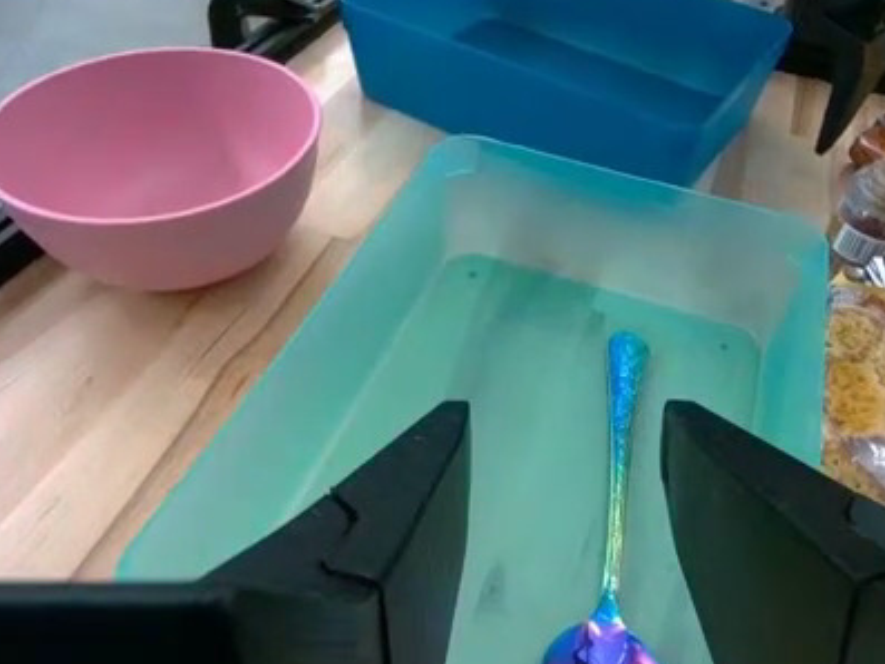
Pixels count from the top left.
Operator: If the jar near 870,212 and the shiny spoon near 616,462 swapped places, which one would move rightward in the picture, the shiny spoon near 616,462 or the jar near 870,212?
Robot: the shiny spoon
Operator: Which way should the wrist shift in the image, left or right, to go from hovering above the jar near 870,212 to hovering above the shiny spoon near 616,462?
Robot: left
